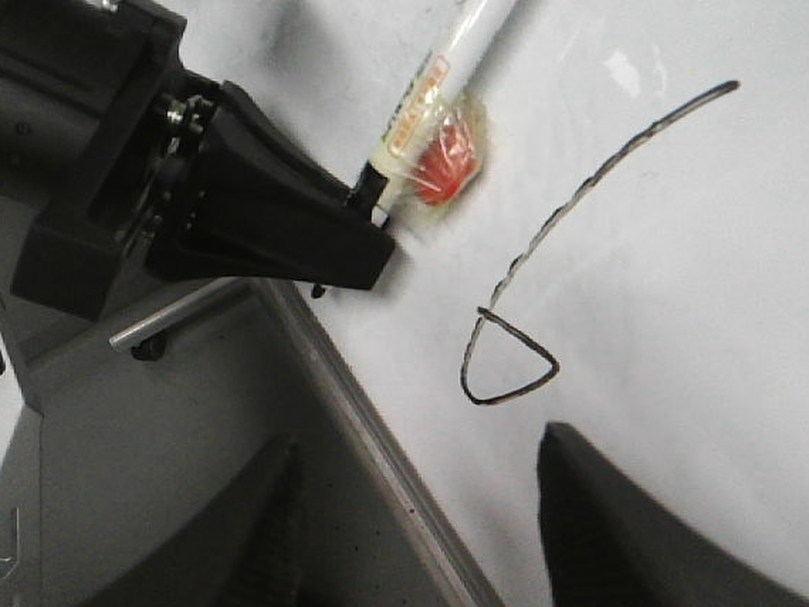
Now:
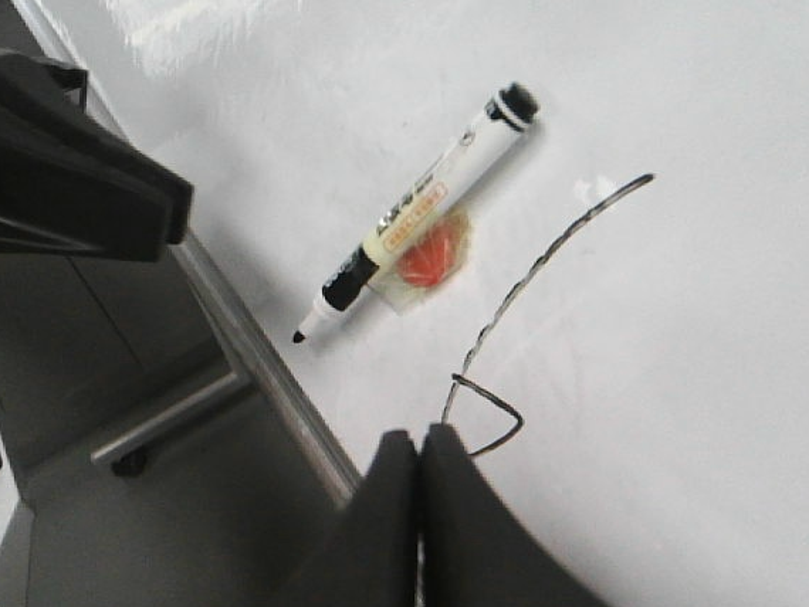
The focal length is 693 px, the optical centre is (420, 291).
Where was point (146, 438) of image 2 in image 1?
[164, 325]
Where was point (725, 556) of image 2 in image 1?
[789, 538]
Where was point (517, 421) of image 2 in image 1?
[551, 367]
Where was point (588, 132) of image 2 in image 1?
[660, 22]
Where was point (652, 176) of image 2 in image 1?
[737, 83]
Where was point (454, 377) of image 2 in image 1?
[480, 312]
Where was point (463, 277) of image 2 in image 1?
[494, 196]
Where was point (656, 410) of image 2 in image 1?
[720, 368]
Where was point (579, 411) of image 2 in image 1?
[626, 362]
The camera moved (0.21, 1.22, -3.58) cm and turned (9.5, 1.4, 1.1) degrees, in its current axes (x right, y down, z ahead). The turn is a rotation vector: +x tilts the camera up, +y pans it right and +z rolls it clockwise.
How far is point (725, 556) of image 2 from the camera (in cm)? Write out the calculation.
In image 1: (789, 538)
Lens distortion: small
Corrected for the turn = (789, 538) rotated by (-9.5, -1.4, -1.1) degrees = (801, 665)
Disparity in y = 665 - 556 = 109 px
Pixels from centre = 665 - 291 = 374 px
Depth = (focal length × move down - pixels from centre × move ahead) / disparity = (693 × 1.22 - 374 × (-3.58)) / 109 = (845.46 - (-1338.92)) / 109 = 2184.38 / 109 = 20.0 cm
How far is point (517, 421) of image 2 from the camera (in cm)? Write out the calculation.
In image 1: (551, 367)
Lens distortion: small
Corrected for the turn = (551, 367) rotated by (-9.5, -1.4, -1.1) degrees = (540, 483)
Disparity in y = 483 - 421 = 62 px
Pixels from centre = 483 - 291 = 192 px
Depth = (focal length × move down - pixels from centre × move ahead) / disparity = (693 × 1.22 - 192 × (-3.58)) / 62 = (845.46 - (-687.36)) / 62 = 1532.82 / 62 = 24.7 cm
